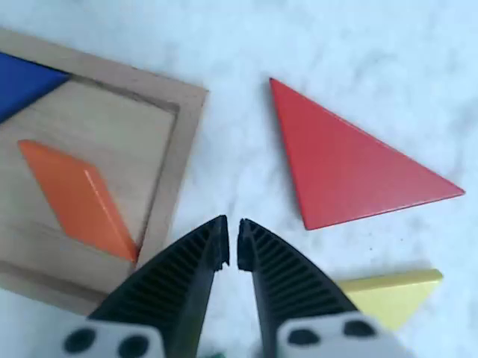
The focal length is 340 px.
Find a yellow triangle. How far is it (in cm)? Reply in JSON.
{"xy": [388, 294], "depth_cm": 15.1}
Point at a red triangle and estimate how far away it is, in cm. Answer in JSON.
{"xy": [343, 164], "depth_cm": 14.1}
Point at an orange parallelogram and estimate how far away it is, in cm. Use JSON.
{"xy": [75, 198], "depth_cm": 15.4}
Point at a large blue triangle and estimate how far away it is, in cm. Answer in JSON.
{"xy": [22, 78], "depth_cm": 14.3}
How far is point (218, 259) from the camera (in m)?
0.121
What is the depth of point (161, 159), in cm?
15.3
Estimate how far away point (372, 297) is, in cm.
15.1
